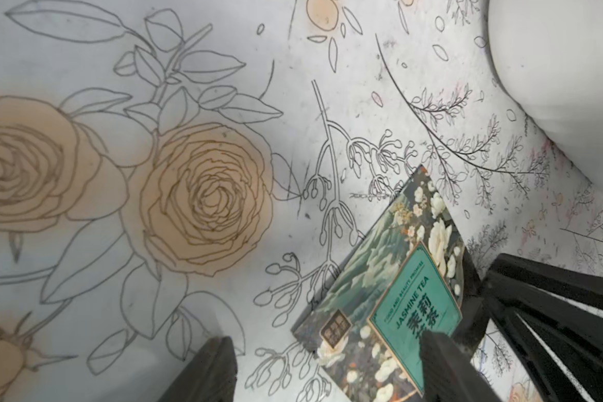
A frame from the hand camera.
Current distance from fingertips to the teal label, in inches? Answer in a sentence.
Distance is 2.7 inches.
